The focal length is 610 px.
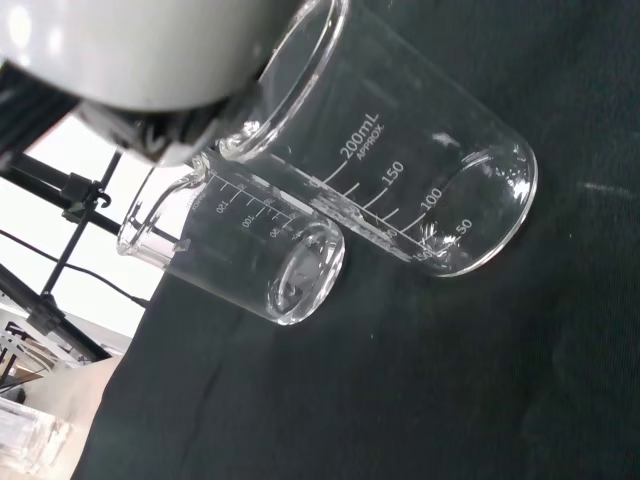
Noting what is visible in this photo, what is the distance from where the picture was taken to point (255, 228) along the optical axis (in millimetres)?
333

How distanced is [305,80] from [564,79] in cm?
11.3

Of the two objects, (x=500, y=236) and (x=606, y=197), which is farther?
(x=500, y=236)

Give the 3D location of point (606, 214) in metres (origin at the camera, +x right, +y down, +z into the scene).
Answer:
(0.085, -0.008, 0.185)

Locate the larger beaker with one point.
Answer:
[420,171]

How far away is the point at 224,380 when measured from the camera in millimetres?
357

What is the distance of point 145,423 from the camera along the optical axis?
1.421 ft

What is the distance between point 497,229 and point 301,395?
0.12 m

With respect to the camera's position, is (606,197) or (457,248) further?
(457,248)

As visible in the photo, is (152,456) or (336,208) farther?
(152,456)

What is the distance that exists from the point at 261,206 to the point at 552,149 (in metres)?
0.16

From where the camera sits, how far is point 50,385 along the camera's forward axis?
0.83m

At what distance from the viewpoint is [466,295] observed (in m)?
0.22

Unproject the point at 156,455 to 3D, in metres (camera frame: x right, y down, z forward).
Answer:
(-0.104, 0.135, 0.388)

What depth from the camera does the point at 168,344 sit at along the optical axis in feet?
1.56

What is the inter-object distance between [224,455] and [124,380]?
244 millimetres

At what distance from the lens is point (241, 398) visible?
1.075 feet

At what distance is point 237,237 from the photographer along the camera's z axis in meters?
0.32

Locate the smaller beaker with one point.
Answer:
(250, 260)
